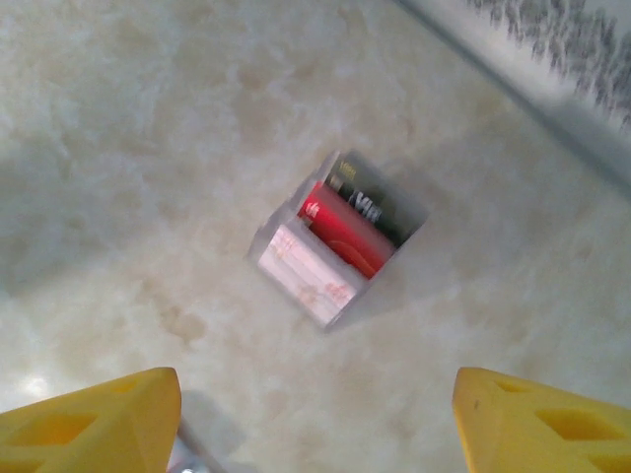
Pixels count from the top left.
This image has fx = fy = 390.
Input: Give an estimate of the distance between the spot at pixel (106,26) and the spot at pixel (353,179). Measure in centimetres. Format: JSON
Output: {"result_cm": 35.1}
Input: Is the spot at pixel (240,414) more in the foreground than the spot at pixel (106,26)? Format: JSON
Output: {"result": true}
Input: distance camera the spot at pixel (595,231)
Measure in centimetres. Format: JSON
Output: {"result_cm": 40.5}
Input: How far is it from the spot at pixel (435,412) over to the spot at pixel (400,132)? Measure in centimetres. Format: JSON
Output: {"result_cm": 28.4}
